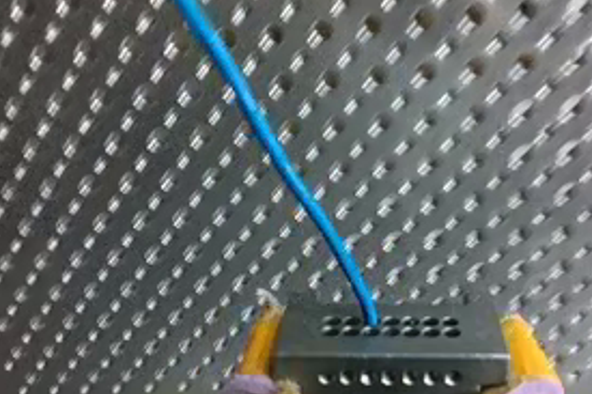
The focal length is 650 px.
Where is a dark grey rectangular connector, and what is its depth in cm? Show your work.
Pixel: (429, 356)
Edges: (276, 351), (507, 353)
Apparent size = √((507 - 276)² + (353 - 351)²) = 231 px
Actual size ≈ 4.3 cm
Depth = focal length · actual size / apparent size = 650 · 4.3 / 231 = 12.1 cm
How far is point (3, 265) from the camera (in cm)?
33.9
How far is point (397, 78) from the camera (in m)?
0.267
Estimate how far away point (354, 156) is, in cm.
28.8
